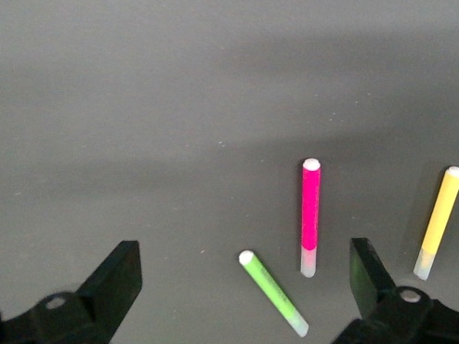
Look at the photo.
Q1. Shift needed to aim at the green marker seen at (272, 291), excluding any forward motion (centimeters)?
A1. In the wrist camera view, aligning the jaws with the green marker seen at (272, 291) takes a move of 1.3cm right and 12.8cm down.

Q2. How far ahead of the fingertips is the yellow marker seen at (437, 220), measured along the gripper's pointing direction (centimeters)?
A2. The approach-axis offset between the TCP and the yellow marker seen at (437, 220) is 18.2cm.

Q3. How far past the fingertips, in the pointing direction, is the green marker seen at (272, 291) (centimeters)?
A3. Measured along the approach axis, the fingertips are short of the green marker seen at (272, 291) by 20.0cm.

Q4. what's the forward distance to the pink marker seen at (309, 215) from the fingertips along the approach axis
Report lengths in centimeters.
A4. Only counting the approach direction, the pink marker seen at (309, 215) is forward of the fingertip plane by 17.3cm.

